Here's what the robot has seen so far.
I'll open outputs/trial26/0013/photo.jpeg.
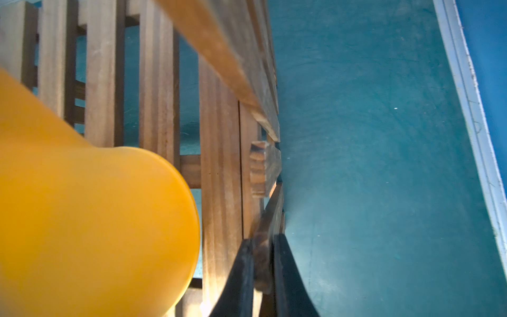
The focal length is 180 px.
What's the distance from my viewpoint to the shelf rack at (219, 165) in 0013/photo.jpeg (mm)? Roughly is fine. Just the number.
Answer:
98
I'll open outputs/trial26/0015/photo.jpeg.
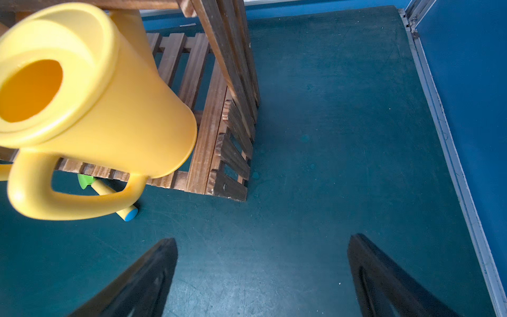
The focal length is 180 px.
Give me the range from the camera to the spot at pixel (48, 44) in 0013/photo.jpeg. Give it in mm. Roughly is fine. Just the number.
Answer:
113
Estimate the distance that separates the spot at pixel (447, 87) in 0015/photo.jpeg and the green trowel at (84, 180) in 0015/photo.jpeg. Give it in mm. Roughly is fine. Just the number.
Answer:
761
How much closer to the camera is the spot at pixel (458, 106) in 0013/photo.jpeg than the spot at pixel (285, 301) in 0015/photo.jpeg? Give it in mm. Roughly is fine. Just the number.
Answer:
68
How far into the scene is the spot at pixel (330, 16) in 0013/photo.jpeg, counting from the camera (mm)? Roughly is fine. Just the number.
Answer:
242
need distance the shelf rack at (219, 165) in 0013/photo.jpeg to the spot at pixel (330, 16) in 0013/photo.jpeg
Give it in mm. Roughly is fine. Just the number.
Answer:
262
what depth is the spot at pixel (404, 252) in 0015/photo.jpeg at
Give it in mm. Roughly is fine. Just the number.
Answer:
280
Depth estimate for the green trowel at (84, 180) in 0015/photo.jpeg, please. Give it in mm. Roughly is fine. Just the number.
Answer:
362
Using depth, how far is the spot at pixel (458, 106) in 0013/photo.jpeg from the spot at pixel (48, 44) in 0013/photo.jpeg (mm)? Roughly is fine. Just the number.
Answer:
389
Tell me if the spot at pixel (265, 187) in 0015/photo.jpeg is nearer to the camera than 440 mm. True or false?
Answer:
True
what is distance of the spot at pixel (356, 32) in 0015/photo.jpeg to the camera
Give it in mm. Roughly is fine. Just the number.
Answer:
417
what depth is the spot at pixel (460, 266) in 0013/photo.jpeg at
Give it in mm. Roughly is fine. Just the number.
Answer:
203
